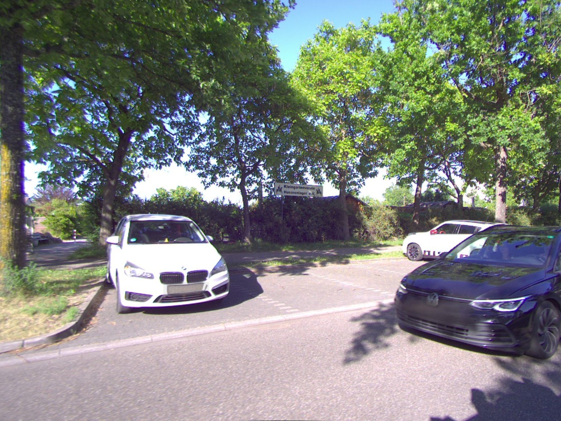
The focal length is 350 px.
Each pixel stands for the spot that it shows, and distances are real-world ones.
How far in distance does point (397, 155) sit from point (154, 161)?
433 inches

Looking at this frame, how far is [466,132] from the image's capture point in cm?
1217

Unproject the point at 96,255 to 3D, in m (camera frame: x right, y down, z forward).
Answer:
(-5.96, 1.40, 11.31)

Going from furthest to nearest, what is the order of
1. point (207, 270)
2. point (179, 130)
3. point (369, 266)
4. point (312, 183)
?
point (312, 183) > point (179, 130) > point (369, 266) > point (207, 270)

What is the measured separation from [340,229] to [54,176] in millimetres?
13961

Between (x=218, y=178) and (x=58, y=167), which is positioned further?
(x=218, y=178)

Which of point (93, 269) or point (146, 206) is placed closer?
point (93, 269)

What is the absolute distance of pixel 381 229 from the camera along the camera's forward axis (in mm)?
20345

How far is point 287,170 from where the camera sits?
20030 millimetres

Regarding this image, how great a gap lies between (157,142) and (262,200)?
5.84m

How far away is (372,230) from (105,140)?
606 inches

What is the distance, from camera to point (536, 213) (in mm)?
31674

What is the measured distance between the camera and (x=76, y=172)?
16310mm

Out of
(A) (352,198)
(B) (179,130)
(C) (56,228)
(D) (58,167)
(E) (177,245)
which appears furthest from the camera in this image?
(C) (56,228)

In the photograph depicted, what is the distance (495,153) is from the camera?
1337 cm

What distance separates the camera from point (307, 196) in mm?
18162

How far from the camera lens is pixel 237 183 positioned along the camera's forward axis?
16797 mm

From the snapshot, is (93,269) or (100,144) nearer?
(93,269)

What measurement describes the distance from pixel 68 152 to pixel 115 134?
2.40 m

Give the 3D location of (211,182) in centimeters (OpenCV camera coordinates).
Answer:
(-368, -143, 1861)

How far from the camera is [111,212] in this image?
13274mm

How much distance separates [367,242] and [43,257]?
1372 cm

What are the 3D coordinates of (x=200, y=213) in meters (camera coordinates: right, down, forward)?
(-3.53, 0.12, 15.26)
